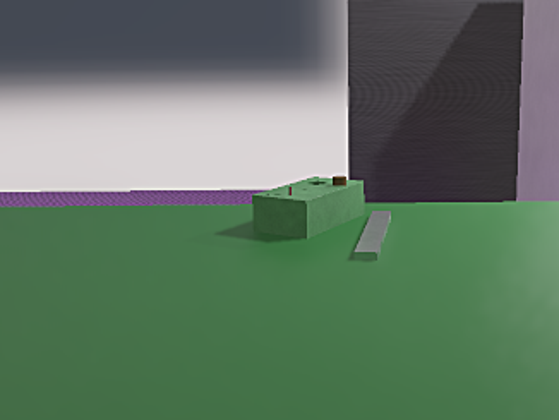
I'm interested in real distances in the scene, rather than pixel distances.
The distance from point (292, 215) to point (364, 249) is 5.7 inches.
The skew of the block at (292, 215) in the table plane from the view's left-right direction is 55 degrees.
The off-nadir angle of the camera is 77 degrees.
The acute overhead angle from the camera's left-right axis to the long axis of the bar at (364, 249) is 77 degrees.
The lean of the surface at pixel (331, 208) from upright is 0 degrees.
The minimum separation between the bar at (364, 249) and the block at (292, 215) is 0.8 inches.
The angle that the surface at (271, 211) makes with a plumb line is 0 degrees.
